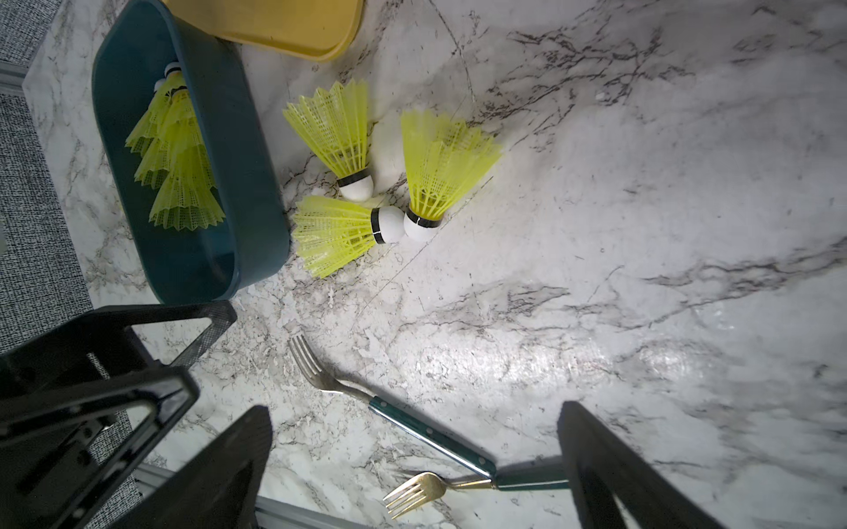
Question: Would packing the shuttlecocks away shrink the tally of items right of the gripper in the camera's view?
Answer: no

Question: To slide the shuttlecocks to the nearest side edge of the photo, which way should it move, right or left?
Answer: left

